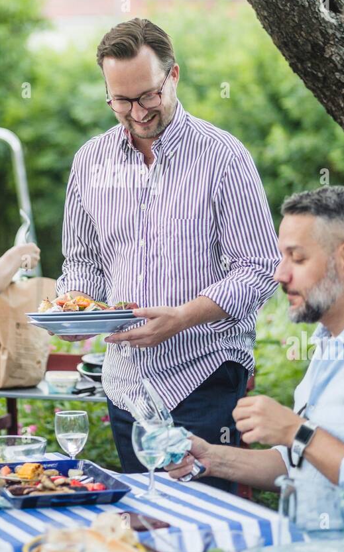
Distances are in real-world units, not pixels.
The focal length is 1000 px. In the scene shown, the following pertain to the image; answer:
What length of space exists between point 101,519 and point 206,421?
117cm

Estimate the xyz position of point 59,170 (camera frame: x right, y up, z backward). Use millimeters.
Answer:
(-1587, 1492, -14030)

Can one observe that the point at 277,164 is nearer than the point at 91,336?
No

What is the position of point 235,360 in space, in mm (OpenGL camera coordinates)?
(215, -285, -3429)

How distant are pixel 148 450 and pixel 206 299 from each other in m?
0.71

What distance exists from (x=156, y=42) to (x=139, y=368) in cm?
112

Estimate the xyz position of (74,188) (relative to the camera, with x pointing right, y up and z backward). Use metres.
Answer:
(-0.37, 0.33, -3.73)

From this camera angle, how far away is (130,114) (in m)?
3.43

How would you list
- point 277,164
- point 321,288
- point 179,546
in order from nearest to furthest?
point 179,546 → point 321,288 → point 277,164

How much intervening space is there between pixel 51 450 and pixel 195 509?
3.52m

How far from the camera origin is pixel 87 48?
48.5 ft

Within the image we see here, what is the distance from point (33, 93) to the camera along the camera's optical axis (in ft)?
46.4

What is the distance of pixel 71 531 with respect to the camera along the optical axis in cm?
211

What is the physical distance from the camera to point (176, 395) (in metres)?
3.37

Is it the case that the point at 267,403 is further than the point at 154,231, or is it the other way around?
the point at 154,231

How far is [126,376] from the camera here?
135 inches

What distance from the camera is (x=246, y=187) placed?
3.40 metres

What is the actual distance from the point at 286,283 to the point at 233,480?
1.98ft

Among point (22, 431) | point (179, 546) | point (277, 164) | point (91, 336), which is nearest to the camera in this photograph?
point (179, 546)

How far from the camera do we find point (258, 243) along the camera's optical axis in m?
3.37

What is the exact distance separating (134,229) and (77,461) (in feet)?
2.98

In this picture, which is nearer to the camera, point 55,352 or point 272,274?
point 272,274

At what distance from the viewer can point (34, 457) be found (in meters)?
3.01
